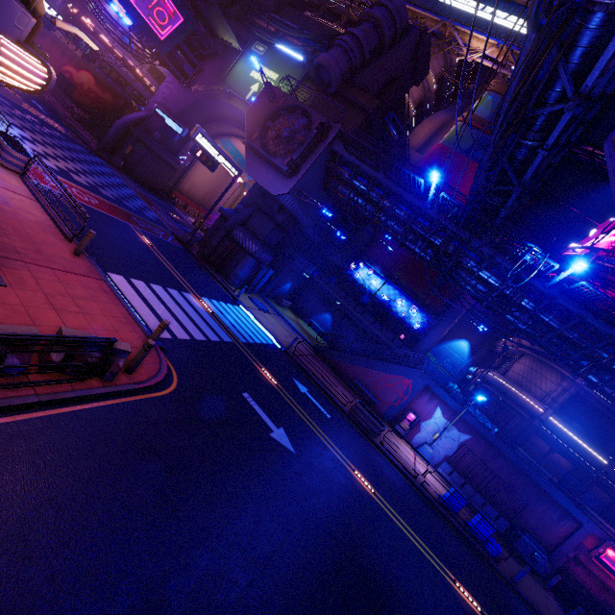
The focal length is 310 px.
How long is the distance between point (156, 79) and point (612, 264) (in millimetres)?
63955

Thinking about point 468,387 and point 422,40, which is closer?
point 468,387

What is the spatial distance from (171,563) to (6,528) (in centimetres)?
253

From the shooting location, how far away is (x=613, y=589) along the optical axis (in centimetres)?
1881

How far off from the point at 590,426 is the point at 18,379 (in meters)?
34.9

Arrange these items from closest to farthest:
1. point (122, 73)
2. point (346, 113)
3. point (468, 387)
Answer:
point (468, 387)
point (346, 113)
point (122, 73)

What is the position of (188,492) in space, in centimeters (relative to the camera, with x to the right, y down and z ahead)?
(-259, 403, 671)

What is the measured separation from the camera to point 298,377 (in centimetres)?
1809

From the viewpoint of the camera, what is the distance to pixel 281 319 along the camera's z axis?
87.4 ft

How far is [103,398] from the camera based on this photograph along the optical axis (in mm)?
7133

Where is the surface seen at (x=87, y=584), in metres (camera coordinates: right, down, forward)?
(-3.11, 3.93, 4.36)

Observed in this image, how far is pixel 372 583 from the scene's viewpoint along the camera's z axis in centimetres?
841

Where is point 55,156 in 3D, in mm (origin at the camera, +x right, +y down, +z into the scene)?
(-16188, -9713, 19734)

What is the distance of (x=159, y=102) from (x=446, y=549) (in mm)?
44032

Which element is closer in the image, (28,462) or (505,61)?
(28,462)

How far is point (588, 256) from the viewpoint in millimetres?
24672

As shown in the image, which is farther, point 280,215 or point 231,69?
point 231,69

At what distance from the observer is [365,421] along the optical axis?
1820 cm

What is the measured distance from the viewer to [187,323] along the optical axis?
1351 cm

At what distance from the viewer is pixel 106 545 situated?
4.89 metres

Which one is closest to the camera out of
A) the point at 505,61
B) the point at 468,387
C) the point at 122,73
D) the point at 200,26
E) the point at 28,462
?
the point at 28,462

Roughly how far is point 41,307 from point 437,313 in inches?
1635

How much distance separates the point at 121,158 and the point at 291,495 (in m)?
35.3
